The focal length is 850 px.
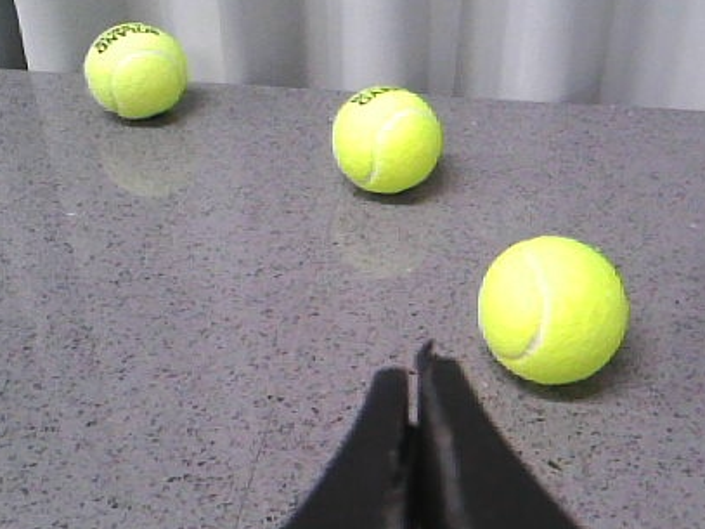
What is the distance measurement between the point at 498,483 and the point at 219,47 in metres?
0.61

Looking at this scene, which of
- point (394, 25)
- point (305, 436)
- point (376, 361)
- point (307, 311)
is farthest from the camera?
point (394, 25)

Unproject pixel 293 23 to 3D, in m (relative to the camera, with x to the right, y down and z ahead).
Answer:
(-0.048, -0.194, 0.679)

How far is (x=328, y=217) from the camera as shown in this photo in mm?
515

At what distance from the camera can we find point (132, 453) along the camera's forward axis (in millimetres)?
369

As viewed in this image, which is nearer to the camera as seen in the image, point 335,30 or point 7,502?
point 7,502

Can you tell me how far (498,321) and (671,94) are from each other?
1.228ft

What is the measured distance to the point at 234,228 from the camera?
506 millimetres

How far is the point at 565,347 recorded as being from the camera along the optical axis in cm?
36.6

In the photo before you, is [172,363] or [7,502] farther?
[172,363]

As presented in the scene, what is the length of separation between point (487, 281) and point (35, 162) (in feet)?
1.08

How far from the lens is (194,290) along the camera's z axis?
457 millimetres

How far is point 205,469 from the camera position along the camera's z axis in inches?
14.25

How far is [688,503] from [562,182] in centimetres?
25.4

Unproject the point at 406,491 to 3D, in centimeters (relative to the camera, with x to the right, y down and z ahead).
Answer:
(0.5, 2.2, 8.6)

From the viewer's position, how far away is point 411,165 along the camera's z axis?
511mm

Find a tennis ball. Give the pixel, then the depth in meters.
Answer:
[551, 311], 0.363 meters

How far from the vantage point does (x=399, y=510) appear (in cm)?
8.2
